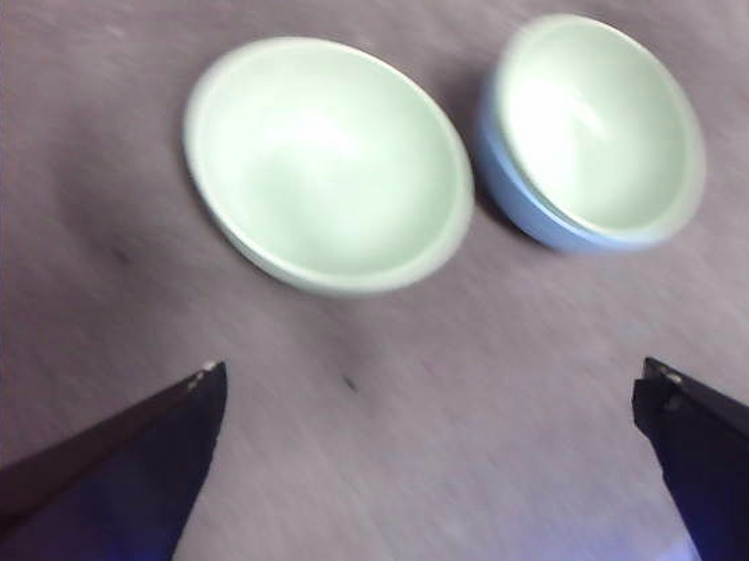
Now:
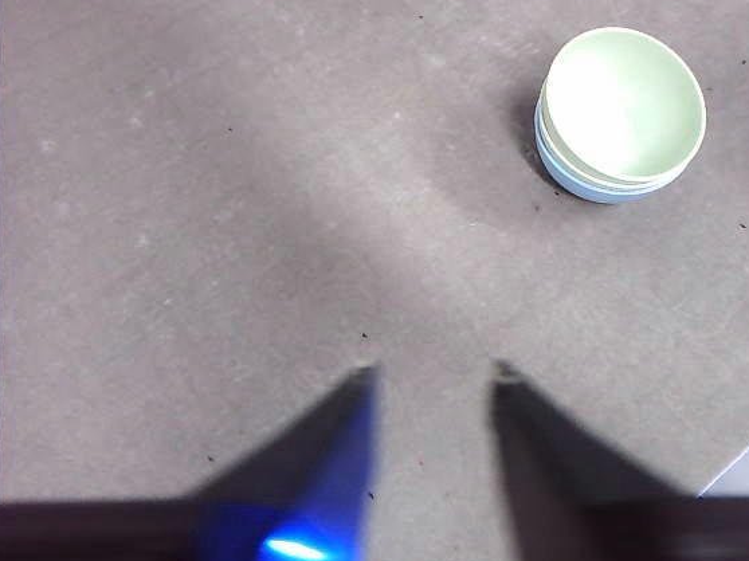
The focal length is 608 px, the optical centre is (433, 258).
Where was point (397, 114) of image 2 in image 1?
out of view
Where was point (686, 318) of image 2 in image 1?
[737, 304]
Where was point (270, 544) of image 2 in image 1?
on the gripper
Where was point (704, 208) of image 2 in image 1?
out of view
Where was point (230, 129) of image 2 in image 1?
out of view
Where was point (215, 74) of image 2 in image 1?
out of view
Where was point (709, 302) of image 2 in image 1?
out of view
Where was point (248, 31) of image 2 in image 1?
out of view
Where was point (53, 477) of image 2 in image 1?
out of view
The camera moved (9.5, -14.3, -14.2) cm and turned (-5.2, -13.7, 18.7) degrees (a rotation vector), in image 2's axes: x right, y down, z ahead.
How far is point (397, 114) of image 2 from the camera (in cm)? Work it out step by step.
In image 1: out of view, so can't triangulate
Depth ≈ 59.3 cm
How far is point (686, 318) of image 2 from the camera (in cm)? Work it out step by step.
In image 1: (737, 304)
Lens distortion: small
With the camera's turn undone = (737, 304) rotated by (5.2, 13.7, -18.7) degrees = (936, 109)
Disparity in x = 936 − 686 = 250 px
Pixels from centre = 936 − 433 = 503 px
Depth = (focal length × move right − pixels from centre × move ahead) ÷ disparity = (608 × 9.5 − 503 × (-14.2)) ÷ 250 = (5776 − (-7142.6)) ÷ 250 = 12918.6 ÷ 250 = 51.7 cm
